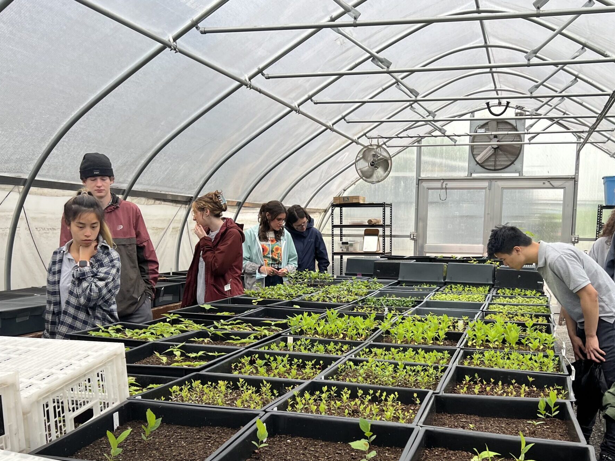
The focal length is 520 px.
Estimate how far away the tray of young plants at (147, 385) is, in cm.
211.3
